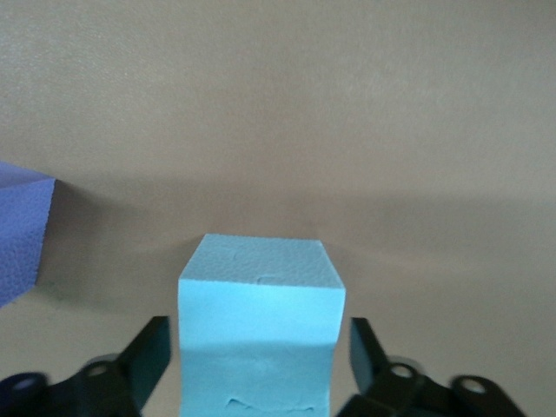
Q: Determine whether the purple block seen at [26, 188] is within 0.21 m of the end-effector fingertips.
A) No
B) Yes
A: B
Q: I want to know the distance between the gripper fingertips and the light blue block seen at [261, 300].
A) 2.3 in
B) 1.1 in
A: A
